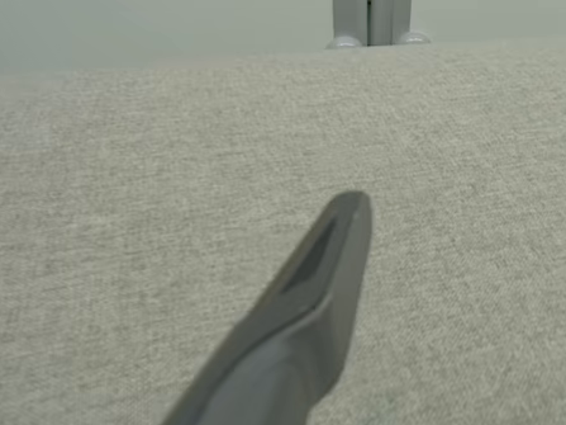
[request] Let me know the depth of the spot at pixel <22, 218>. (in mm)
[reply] That's 197 mm.
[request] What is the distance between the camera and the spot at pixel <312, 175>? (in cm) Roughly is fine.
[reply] That's 20 cm.
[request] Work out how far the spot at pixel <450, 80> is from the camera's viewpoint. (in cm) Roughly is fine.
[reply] The depth is 26 cm.
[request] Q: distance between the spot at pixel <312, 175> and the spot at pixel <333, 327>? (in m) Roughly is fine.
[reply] About 0.12 m.
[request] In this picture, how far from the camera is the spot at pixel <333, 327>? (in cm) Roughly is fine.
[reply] 8 cm, roughly.
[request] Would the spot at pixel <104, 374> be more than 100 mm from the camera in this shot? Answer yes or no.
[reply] yes
